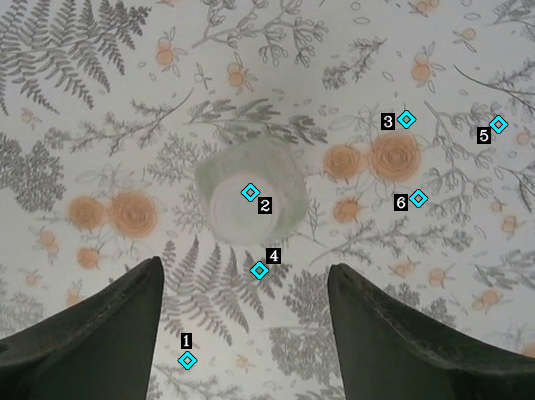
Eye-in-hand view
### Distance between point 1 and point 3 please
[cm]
27.4

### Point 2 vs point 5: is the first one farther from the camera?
no

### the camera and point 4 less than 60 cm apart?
yes

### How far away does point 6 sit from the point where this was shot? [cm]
35.6

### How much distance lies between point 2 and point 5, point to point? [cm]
24.1

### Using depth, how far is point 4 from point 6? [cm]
14.1

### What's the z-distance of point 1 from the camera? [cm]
38.7

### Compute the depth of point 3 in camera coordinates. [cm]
34.6

